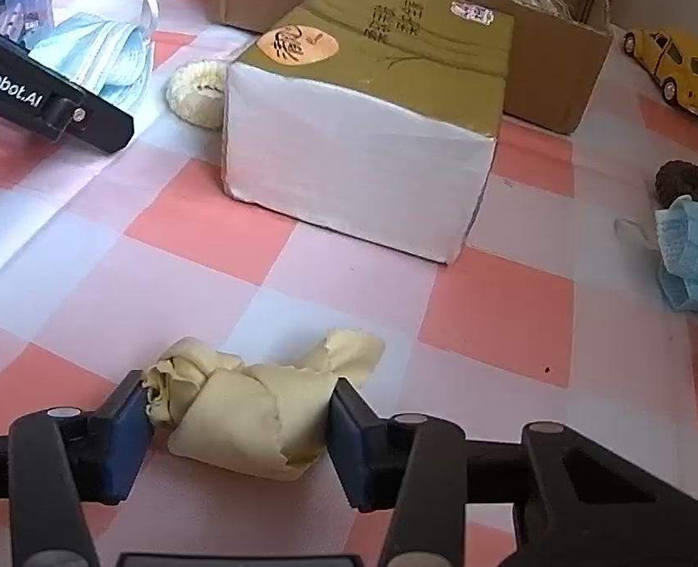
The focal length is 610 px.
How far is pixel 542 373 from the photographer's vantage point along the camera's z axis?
0.201 metres

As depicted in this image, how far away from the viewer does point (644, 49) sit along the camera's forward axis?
1.385 ft

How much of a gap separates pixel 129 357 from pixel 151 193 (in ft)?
0.266

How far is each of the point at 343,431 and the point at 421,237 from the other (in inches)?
4.59

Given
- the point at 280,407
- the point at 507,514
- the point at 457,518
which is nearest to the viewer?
the point at 457,518

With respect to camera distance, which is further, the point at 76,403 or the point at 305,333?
the point at 305,333

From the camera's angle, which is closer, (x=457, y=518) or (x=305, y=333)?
(x=457, y=518)

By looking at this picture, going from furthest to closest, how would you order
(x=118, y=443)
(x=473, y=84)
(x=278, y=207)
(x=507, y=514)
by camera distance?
(x=278, y=207) > (x=473, y=84) > (x=507, y=514) > (x=118, y=443)

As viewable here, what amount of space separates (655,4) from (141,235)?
26.14 inches

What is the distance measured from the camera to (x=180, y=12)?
362 mm

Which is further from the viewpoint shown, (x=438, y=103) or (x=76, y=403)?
(x=438, y=103)

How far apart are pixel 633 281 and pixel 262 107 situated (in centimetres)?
16.7

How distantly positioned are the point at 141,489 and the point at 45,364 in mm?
52

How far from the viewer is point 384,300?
0.213 m

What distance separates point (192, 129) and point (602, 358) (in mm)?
198

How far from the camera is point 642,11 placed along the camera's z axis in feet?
2.119

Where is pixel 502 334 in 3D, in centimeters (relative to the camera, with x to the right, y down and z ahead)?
(5.4, 1.8, 21.1)

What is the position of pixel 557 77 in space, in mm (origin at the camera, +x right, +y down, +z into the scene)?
(112, -104, 297)

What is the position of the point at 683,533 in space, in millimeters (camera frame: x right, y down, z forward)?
(42, 31, 63)

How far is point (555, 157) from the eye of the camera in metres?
0.302

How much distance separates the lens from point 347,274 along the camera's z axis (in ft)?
0.721

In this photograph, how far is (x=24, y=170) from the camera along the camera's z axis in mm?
230

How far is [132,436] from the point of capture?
11.0 centimetres
